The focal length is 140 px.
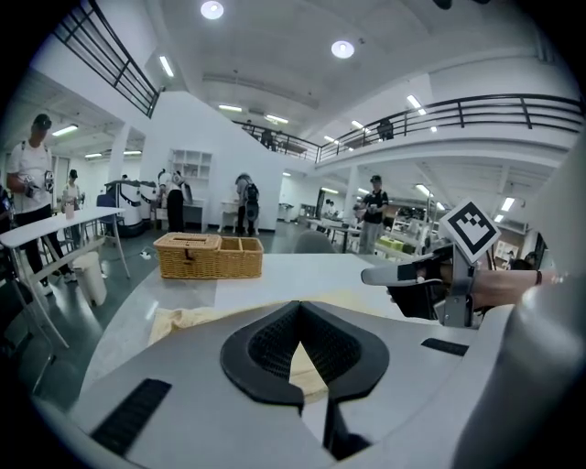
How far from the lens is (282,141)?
520.4 centimetres

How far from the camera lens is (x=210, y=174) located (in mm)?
2956

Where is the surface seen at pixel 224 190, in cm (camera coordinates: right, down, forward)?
(-186.2, -109.3, 324.0)

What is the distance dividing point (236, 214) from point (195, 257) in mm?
3316

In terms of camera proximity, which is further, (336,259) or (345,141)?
(345,141)

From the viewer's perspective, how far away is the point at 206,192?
9.811ft

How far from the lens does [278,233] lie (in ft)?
13.85

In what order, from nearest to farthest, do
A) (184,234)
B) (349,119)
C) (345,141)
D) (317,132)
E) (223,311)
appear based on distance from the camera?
(223,311) → (184,234) → (345,141) → (349,119) → (317,132)

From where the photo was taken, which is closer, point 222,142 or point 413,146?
point 413,146

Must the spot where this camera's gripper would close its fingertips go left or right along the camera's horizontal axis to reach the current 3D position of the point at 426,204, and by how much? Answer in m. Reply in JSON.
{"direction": "right", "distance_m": 2.640}

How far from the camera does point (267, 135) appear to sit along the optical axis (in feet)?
16.27

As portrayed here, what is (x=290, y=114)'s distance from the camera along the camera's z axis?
20.335 ft

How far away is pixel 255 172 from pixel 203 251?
3.71 m

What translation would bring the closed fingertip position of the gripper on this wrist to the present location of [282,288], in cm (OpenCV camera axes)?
(-5.3, 10.9, 28.5)

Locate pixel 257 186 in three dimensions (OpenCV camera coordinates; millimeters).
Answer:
(-1091, -1297, 3624)

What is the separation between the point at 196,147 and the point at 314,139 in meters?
6.58

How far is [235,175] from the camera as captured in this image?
3.28 meters

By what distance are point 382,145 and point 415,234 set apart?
2174 millimetres

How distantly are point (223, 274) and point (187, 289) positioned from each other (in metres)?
0.11

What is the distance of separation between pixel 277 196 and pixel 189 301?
3.92m

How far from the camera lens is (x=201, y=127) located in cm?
255.7

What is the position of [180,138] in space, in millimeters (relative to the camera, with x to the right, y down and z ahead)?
(-2868, -2336, 2408)

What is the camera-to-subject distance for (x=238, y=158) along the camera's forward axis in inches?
125.88

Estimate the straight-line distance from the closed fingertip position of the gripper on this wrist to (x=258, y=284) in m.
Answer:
0.32

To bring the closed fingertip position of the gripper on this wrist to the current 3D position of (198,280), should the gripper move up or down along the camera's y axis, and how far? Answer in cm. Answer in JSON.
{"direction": "down", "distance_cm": 8.0}

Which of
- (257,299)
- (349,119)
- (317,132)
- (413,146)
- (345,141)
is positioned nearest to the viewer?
(257,299)

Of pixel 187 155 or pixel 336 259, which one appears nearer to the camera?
pixel 336 259
